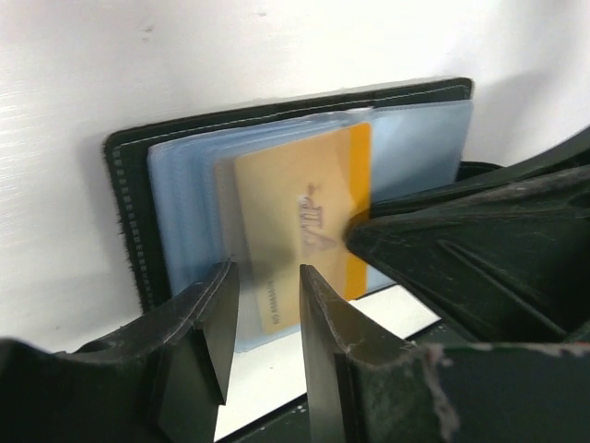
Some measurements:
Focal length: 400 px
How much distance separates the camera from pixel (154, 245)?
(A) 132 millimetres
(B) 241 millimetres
(A) 132 millimetres
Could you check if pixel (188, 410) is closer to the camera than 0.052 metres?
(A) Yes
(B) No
(B) No
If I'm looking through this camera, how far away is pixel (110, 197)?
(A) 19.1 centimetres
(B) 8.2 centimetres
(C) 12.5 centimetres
(C) 12.5 centimetres
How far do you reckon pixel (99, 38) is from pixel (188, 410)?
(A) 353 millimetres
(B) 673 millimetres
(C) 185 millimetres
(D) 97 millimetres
(D) 97 millimetres
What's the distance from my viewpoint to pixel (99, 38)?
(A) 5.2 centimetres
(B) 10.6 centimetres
(B) 10.6 centimetres
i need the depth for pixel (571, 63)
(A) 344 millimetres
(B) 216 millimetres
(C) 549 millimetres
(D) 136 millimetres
(B) 216 millimetres
